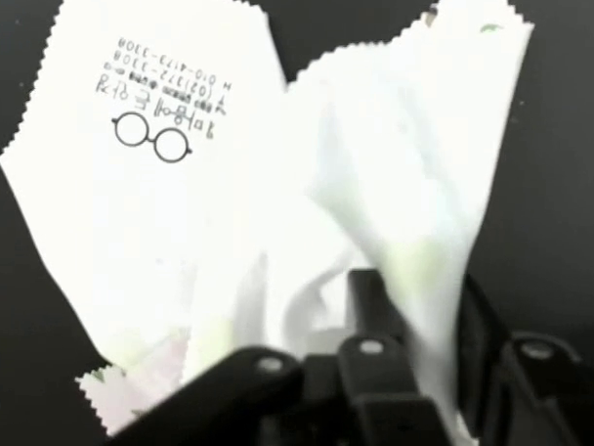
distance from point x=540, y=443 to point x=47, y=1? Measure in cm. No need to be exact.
The straight-line distance between point x=540, y=443 and point x=47, y=1 is 18 centimeters.
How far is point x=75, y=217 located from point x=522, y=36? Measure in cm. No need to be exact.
The distance of point x=75, y=217 from point x=522, y=36 is about 14 centimeters.
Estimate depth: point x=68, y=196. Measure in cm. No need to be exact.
The photo places point x=68, y=196 at a depth of 21 centimeters.
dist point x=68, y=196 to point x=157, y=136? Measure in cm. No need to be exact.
The segment joining point x=68, y=196 and point x=157, y=136 has a length of 3 centimeters.
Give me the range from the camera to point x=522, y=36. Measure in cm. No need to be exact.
Point x=522, y=36 appears at a camera distance of 20 centimeters.
